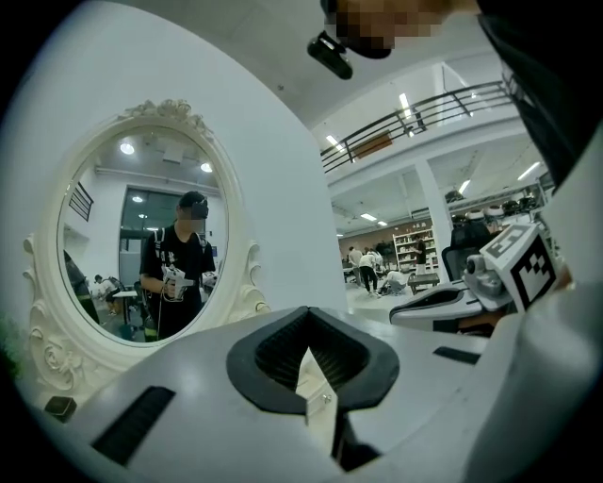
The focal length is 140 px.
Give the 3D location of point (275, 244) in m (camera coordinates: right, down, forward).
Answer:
(-0.097, 0.009, 0.479)

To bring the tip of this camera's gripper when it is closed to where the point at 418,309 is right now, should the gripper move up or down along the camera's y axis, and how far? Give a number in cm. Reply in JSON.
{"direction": "down", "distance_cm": 2.4}

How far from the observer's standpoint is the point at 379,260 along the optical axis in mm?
4491

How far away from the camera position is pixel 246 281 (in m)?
0.363

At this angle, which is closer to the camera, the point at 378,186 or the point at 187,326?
the point at 187,326

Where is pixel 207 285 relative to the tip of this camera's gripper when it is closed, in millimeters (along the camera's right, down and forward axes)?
(-244, 53, 193)

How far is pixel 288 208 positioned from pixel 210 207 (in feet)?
0.975

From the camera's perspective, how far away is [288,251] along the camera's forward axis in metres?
0.522

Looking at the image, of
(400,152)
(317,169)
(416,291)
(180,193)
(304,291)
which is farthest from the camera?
(416,291)

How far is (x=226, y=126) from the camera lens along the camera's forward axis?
1.243 ft

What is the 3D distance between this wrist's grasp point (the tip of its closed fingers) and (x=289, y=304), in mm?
409

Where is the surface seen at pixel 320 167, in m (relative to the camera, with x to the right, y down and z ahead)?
(0.119, -0.528, 0.929)

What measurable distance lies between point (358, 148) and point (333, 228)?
271.7cm

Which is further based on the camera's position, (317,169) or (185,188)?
(317,169)

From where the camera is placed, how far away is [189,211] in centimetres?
30.8

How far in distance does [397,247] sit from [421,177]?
3.601m

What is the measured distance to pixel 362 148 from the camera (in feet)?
8.333

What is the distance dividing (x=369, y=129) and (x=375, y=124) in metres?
0.307

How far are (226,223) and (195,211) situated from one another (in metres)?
0.090

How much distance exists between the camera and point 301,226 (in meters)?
0.609

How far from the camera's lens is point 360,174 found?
2467 millimetres

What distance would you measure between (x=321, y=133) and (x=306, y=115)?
0.804 m

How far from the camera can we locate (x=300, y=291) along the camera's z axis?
1.738 ft

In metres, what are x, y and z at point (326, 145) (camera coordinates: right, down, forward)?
(0.796, -3.408, 4.416)

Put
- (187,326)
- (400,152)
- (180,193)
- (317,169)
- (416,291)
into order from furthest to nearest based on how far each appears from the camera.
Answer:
(416,291)
(400,152)
(317,169)
(180,193)
(187,326)

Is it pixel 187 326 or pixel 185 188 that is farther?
pixel 185 188

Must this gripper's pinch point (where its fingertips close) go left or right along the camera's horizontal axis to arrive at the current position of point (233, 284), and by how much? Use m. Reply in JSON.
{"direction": "left", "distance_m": 0.185}
